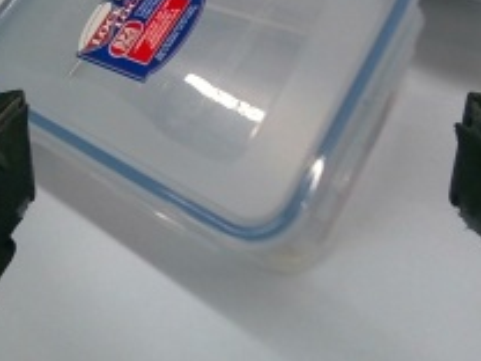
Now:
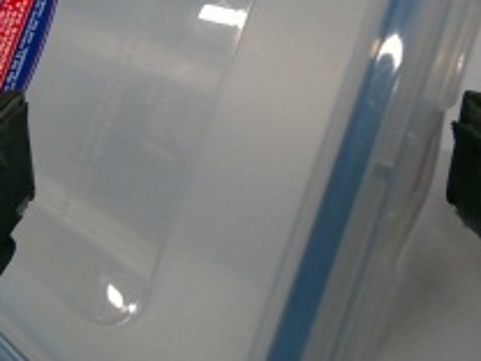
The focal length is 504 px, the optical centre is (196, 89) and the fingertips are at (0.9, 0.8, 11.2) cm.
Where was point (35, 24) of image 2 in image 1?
[185, 21]
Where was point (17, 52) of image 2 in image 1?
[171, 33]
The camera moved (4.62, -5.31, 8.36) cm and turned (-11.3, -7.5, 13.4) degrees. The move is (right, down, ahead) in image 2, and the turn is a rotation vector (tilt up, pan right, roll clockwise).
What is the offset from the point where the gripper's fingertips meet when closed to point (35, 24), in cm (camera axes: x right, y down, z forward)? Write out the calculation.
Same point in image 1: (185, 21)
Lens distortion: small
Without the rotation = (185, 21) rotated by (11.3, 7.5, -13.4) degrees = (223, -87)
Disparity in x = 223 − 35 = 188 px
Pixels from centre = 223 − 196 = 27 px
Depth = (focal length × move right − pixels from centre × move ahead) / disparity = (504 × 4.62 − 27 × 8.36) / 188 = (2328.48 − 225.72) / 188 = 2102.76 / 188 = 11.2 cm
Right of the camera = (x − centre x) × depth / focal length = (35 − 196) × 11.2 / 504 = -3.6 cm
Down from the camera = (y − centre y) × depth / focal length = (24 − 89) × 11.2 / 504 = -1.4 cm
From the fingertips = (right, down, depth) − fingertips = (-3.6, -1.4, 11.2) − (0.9, 0.8, 11.2) = (-4.5, -2.2, 0.0) cm
Between the fingers? no
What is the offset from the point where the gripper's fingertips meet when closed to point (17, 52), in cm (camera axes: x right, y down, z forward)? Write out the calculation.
Same point in image 1: (171, 33)
Lens distortion: small
Without the rotation = (171, 33) rotated by (11.3, 7.5, -13.4) degrees = (212, -71)
Disparity in x = 212 − 17 = 195 px
Pixels from centre = 212 − 196 = 16 px
Depth = (focal length × move right − pixels from centre × move ahead) / disparity = (504 × 4.62 − 16 × 8.36) / 195 = (2328.48 − 133.76) / 195 = 2194.72 / 195 = 11.3 cm
Right of the camera = (x − centre x) × depth / focal length = (17 − 196) × 11.3 / 504 = -4.0 cm
Down from the camera = (y − centre y) × depth / focal length = (52 − 89) × 11.3 / 504 = -0.8 cm
From the fingertips = (right, down, depth) − fingertips = (-4.0, -0.8, 11.3) − (0.9, 0.8, 11.2) = (-4.9, -1.6, 0.1) cm
Between the fingers? maybe
